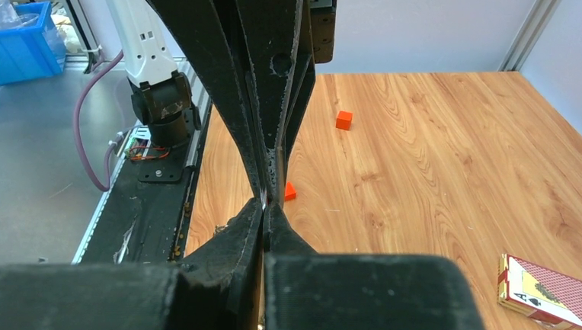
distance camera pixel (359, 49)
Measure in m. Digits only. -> 0.800
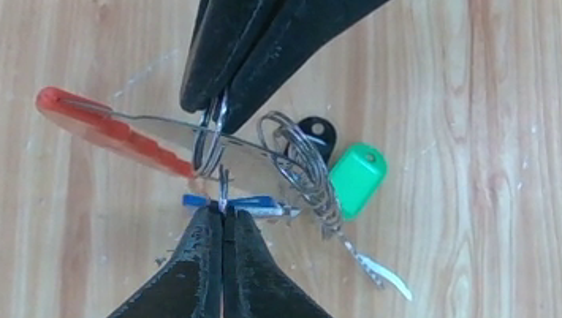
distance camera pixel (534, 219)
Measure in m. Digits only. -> 0.333
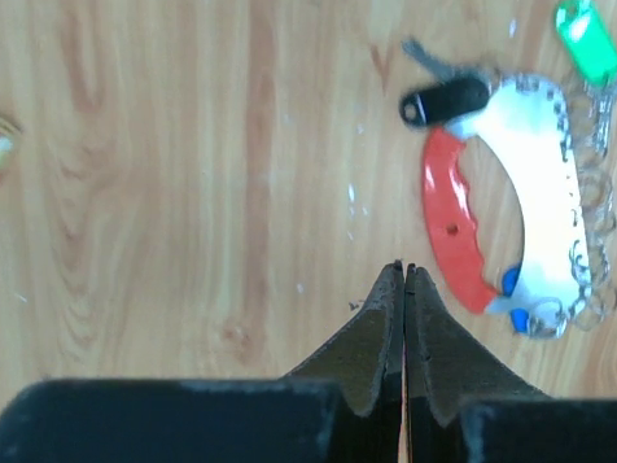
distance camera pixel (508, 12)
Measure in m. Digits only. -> 0.271
